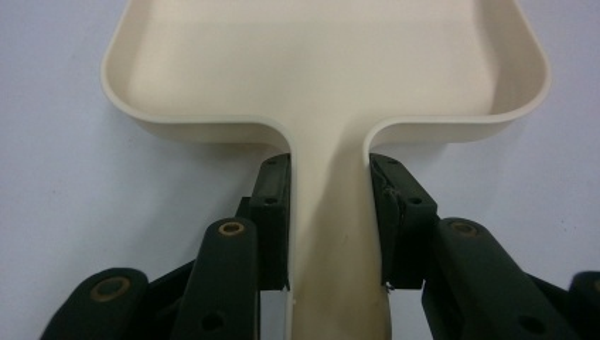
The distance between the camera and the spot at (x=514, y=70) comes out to four inches.
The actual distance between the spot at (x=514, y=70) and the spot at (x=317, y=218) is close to four inches.
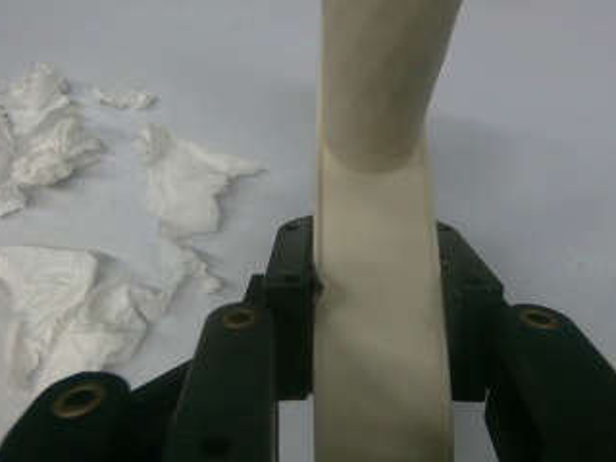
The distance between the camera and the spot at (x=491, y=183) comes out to eight inches.
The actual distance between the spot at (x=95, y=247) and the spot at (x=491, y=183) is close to eight inches.
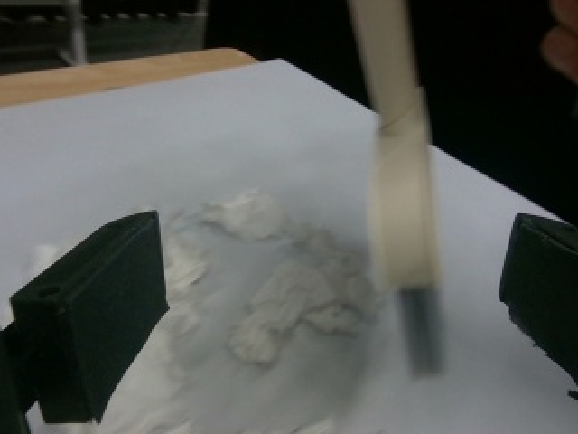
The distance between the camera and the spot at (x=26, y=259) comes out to nine inches.
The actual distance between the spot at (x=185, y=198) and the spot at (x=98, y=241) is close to ten inches.
